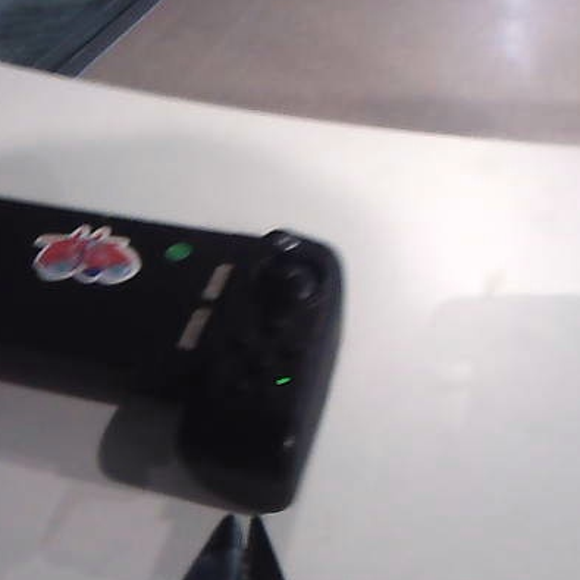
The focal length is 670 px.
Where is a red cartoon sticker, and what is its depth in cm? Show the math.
Position in the image: (84, 254)
Opposite edges: (41, 251), (139, 257)
Span in pixels = sqrt((139 - 41)**2 + (257 - 251)**2) = 98 px
Actual span ~ 4.2 cm
Depth = focal length * actual span / span in pixels = 670 * 4.2 / 98 = 28.7 cm
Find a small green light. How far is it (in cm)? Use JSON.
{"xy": [175, 253], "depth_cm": 27.6}
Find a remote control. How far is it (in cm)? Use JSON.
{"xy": [218, 323], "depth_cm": 24.4}
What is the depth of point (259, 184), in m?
0.35
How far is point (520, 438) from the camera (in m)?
0.24
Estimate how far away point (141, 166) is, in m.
0.37
